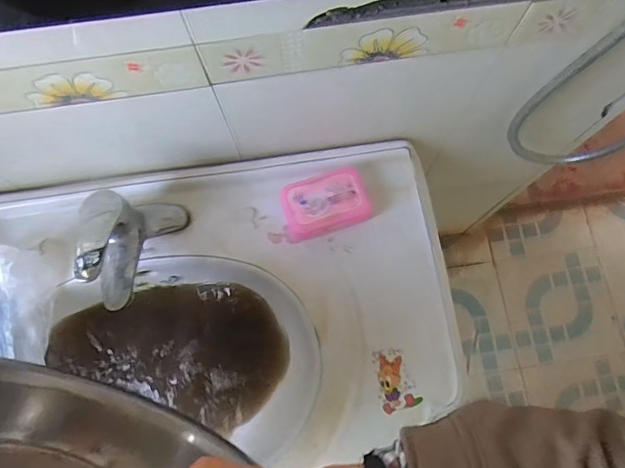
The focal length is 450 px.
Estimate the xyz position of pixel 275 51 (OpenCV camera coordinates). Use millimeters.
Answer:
(-34, -170, 420)

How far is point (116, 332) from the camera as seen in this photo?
650mm

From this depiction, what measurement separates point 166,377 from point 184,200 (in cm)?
24.8

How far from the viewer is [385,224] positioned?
60.1cm

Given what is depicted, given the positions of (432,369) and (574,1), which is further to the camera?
(432,369)

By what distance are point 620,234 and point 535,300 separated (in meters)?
0.34

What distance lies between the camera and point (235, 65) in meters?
0.43

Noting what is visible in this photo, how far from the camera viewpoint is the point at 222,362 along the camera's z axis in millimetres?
630

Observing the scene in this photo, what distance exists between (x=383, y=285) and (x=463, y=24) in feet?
1.02

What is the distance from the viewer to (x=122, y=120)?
511 millimetres

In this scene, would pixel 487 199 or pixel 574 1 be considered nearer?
pixel 574 1

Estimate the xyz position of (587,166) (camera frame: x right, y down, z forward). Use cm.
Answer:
(81.5, -20.0, 132.8)

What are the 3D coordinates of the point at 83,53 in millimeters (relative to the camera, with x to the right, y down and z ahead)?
(-201, -158, 396)

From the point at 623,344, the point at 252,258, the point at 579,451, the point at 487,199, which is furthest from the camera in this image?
the point at 623,344

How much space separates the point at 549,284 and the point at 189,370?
1.09 m

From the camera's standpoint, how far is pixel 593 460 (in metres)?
0.27

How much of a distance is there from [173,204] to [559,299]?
1.15 m

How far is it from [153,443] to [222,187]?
323 mm

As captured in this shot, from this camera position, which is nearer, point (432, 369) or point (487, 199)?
point (432, 369)

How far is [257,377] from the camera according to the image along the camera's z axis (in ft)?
2.07

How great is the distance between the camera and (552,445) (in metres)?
0.28

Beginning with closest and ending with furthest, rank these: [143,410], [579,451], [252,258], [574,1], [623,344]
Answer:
[579,451], [574,1], [143,410], [252,258], [623,344]

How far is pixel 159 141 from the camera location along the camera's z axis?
0.54m
